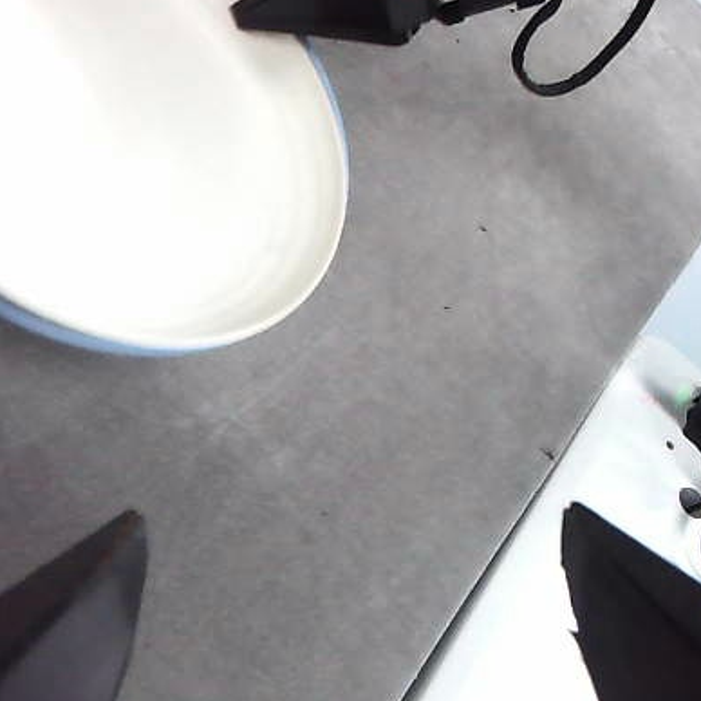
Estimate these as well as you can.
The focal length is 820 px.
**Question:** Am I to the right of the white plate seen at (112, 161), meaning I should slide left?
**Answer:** yes

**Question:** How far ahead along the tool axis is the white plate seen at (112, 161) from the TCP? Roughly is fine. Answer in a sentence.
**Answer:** Measured along the approach axis, the fingertips are short of the white plate seen at (112, 161) by 25 cm.

